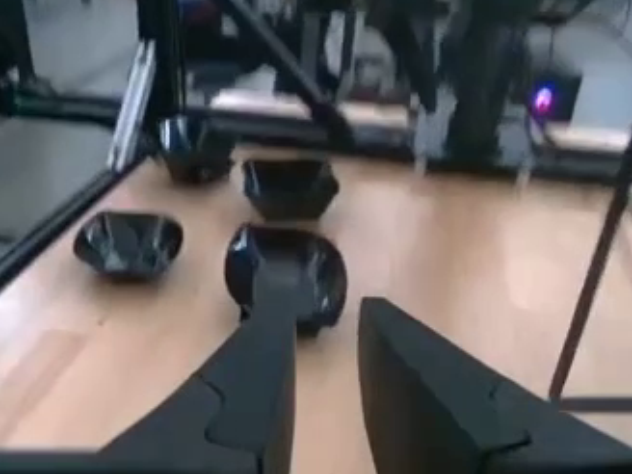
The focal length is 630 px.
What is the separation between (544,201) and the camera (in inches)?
24.89

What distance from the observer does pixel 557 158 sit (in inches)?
27.64

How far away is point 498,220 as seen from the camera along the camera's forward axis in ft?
1.939

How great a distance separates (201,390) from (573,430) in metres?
0.040

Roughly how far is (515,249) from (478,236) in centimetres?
3.3

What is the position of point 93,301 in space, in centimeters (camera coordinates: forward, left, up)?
(45.0, 16.3, -4.7)

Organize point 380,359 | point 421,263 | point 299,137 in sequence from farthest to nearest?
point 299,137 > point 421,263 > point 380,359

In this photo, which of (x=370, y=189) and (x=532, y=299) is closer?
(x=532, y=299)

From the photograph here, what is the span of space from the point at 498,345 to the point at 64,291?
31.3cm

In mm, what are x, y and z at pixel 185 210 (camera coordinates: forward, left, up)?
(583, 122, 24)

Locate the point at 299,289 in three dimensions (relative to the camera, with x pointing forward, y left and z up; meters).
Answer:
(0.432, 0.012, -0.036)

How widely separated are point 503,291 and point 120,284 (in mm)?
291

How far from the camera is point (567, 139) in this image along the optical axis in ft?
2.436

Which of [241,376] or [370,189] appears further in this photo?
[370,189]

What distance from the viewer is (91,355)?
0.398 m

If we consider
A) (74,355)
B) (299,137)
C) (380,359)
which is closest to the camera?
(380,359)

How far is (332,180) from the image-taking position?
591 mm

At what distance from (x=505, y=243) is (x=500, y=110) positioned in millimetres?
193

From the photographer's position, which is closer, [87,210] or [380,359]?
[380,359]

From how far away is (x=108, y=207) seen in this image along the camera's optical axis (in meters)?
0.581

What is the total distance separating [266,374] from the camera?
7.6 cm

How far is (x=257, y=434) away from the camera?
0.063 m

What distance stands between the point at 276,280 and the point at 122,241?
0.134 m
